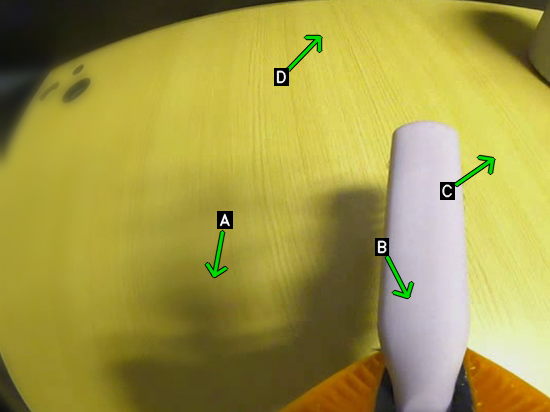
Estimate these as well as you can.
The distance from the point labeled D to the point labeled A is 24.4 cm.
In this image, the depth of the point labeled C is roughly 18.2 cm.
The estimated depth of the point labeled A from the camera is 18.1 cm.
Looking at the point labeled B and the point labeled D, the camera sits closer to the point labeled B.
